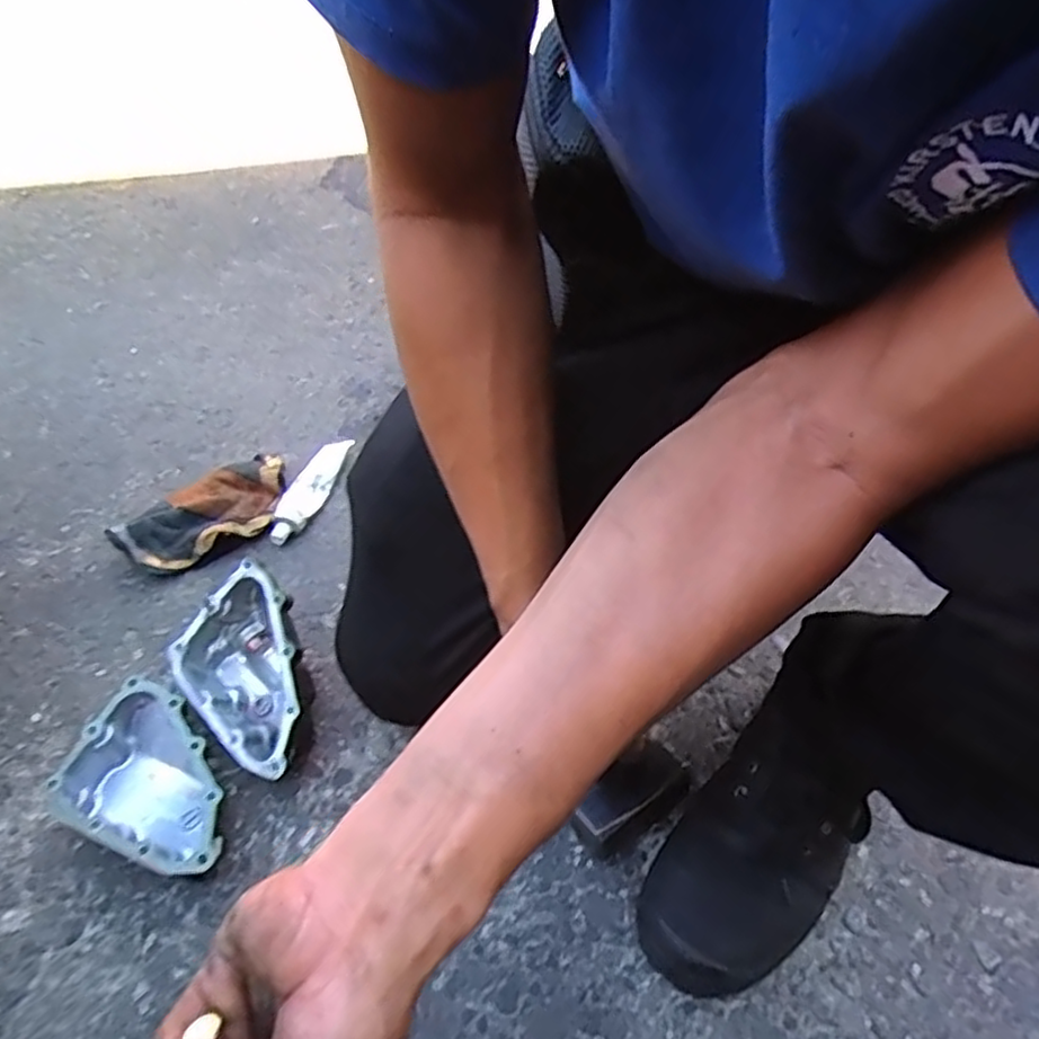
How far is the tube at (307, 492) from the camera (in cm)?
77.5
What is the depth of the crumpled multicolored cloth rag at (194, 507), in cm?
74.6
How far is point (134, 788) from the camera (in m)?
0.549
